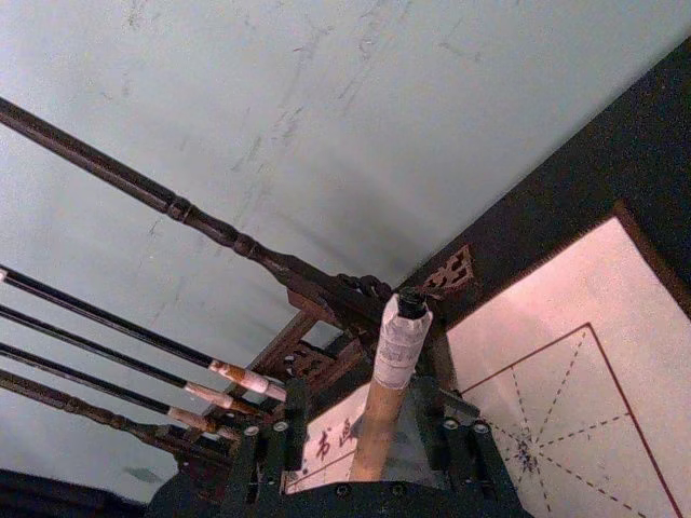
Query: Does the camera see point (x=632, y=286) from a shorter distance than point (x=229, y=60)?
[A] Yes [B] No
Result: [A] Yes
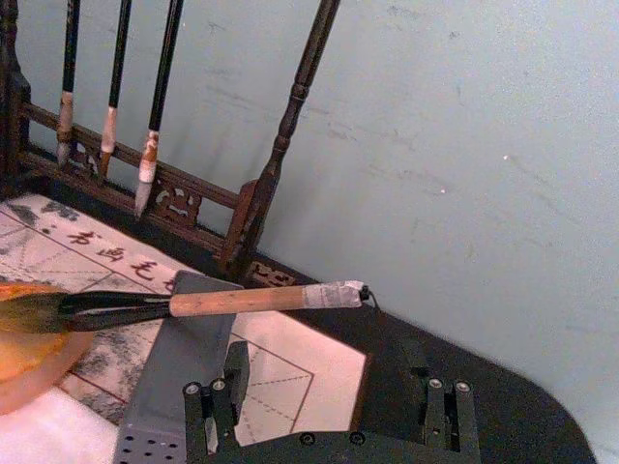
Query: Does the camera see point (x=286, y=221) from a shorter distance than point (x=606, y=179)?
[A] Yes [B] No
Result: [B] No
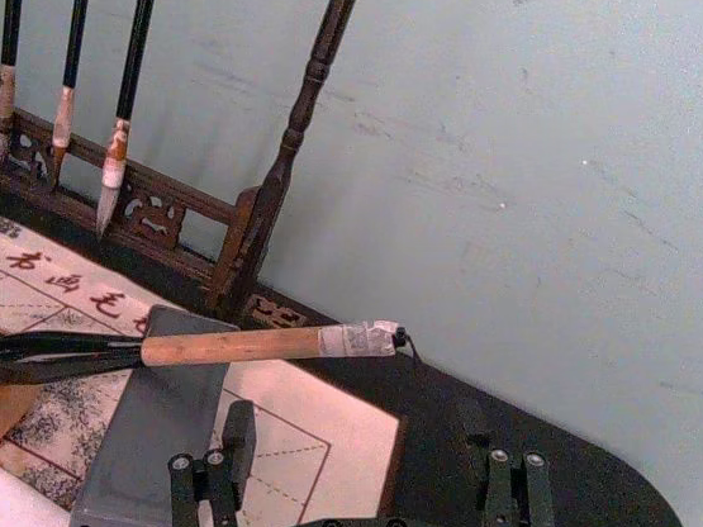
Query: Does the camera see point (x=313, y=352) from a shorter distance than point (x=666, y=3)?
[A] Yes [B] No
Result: [A] Yes
